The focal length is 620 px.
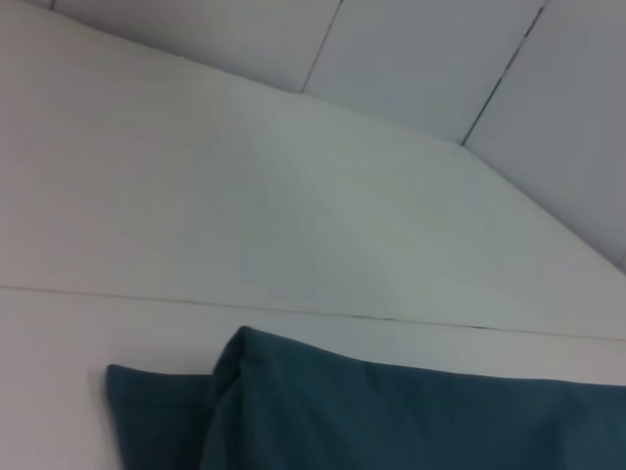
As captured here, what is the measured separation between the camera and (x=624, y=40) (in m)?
1.02

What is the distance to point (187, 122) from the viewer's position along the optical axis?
697mm

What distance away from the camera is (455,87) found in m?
1.18

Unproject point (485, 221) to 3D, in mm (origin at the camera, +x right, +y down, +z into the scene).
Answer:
(241, -19, 873)

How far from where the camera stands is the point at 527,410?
1.509ft

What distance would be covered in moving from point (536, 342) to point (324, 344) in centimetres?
26.2

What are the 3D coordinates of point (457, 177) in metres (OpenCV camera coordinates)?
(0.237, -0.094, 1.017)

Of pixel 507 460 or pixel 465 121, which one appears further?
pixel 465 121

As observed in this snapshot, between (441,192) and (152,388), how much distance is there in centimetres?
65.3

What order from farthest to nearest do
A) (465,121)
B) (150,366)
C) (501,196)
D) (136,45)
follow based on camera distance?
(465,121)
(501,196)
(136,45)
(150,366)

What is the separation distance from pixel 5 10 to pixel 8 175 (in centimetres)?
41.0

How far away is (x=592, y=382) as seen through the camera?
575 millimetres

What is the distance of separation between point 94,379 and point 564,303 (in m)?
0.57

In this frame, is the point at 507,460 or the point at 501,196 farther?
the point at 501,196

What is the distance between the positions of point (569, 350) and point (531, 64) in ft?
2.33

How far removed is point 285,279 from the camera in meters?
0.49

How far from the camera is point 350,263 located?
0.56 meters

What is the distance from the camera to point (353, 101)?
109.4 cm

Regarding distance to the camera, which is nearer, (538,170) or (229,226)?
(229,226)

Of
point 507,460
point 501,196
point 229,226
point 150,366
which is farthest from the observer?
point 501,196

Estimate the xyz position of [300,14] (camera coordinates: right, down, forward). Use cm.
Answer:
(-2.0, -34.0, 96.5)

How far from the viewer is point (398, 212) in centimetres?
74.8

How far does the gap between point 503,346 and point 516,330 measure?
1.91 inches
